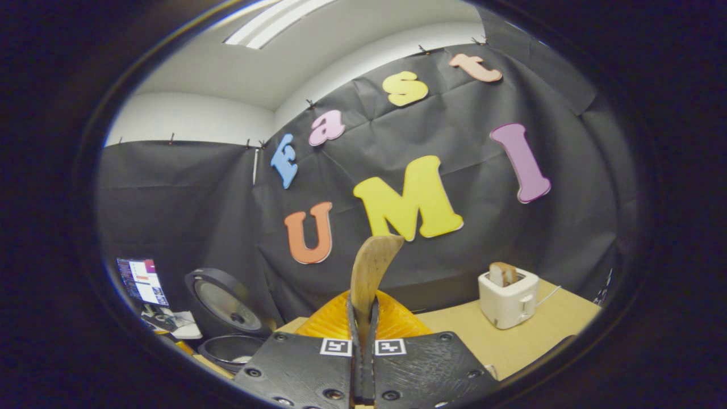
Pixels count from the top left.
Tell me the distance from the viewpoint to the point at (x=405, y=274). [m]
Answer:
Approximately 0.646 meters.
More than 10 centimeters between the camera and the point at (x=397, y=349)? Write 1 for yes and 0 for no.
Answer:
0
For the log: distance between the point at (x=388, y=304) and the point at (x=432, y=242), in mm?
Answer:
approx 540 millimeters
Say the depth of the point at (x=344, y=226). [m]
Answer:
Roughly 0.808 meters.
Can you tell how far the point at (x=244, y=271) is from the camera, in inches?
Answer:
About 37.6 inches.
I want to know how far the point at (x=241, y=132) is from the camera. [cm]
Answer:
Maybe 150.9 centimeters.
